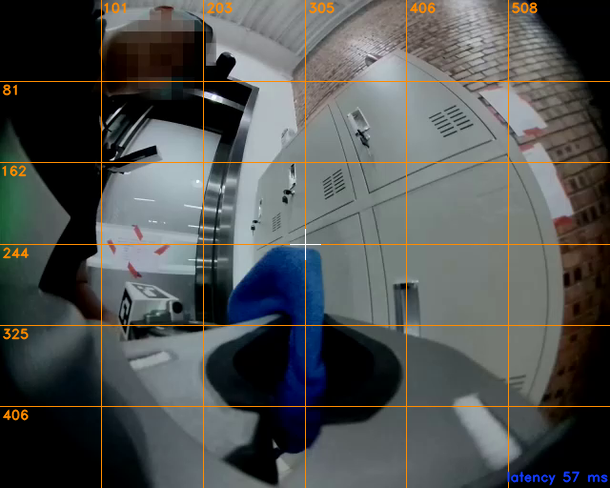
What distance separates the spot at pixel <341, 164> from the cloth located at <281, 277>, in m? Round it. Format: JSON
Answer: {"result_m": 0.34}
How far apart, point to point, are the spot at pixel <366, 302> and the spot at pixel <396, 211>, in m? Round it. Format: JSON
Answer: {"result_m": 0.18}
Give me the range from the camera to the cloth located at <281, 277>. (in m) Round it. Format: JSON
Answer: {"result_m": 0.10}
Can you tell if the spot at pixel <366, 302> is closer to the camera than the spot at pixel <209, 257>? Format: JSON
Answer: {"result": true}
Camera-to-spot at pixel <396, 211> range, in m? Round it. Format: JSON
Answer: {"result_m": 0.23}
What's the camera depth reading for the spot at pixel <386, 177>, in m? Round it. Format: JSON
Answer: {"result_m": 0.25}
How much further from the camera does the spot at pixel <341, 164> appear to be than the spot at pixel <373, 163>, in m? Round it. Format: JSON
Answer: {"result_m": 0.07}
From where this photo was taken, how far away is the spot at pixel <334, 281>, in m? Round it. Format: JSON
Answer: {"result_m": 0.32}
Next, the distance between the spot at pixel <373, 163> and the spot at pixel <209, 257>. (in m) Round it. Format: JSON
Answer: {"result_m": 0.87}
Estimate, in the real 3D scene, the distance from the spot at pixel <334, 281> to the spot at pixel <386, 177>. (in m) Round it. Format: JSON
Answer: {"result_m": 0.25}
